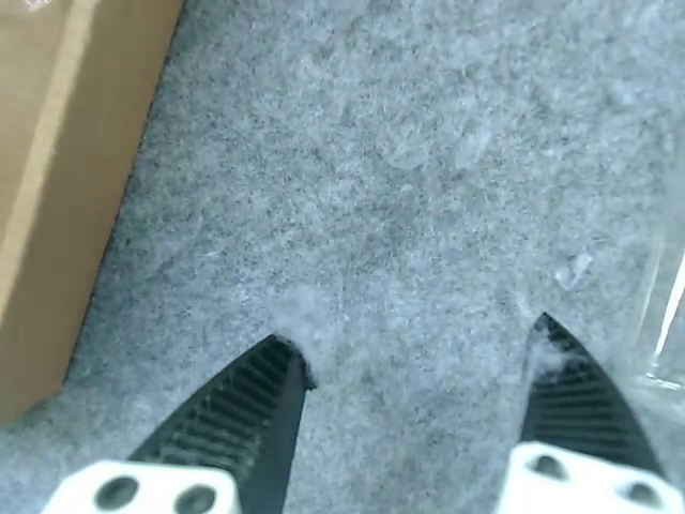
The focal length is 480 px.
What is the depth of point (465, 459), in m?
0.15
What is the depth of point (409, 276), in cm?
14.4
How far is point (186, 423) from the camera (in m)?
0.09
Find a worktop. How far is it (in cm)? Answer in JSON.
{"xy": [429, 161], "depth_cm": 14.1}
